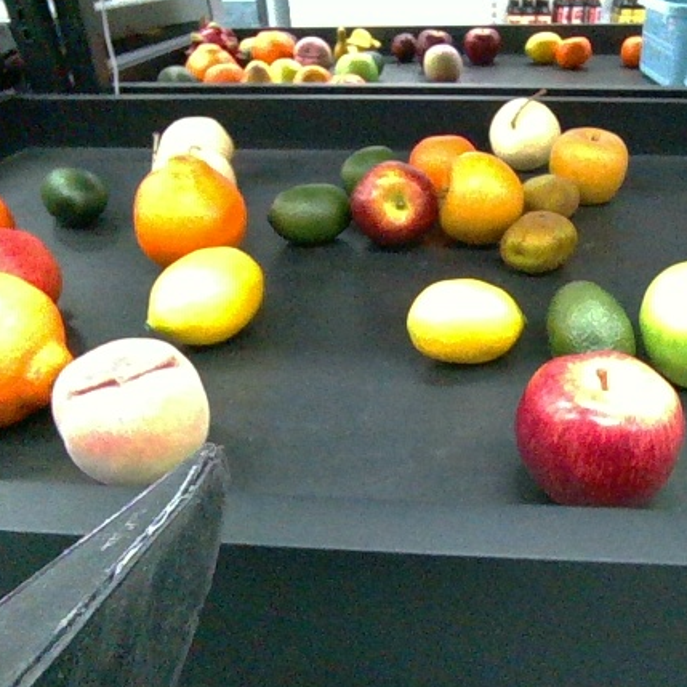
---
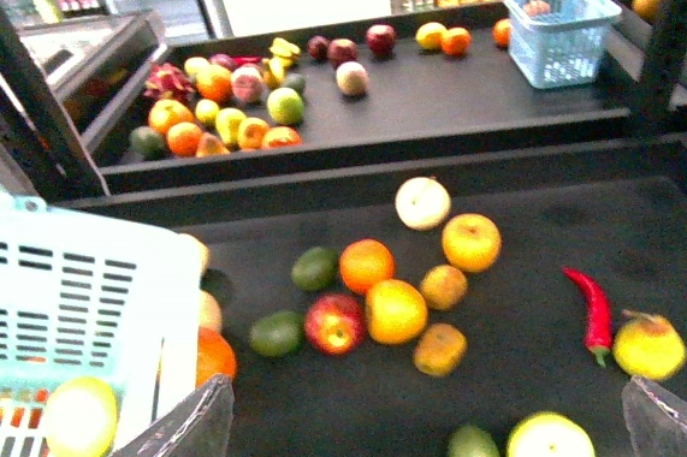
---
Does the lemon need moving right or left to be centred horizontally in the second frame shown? Right
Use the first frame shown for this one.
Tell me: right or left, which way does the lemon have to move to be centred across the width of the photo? Left
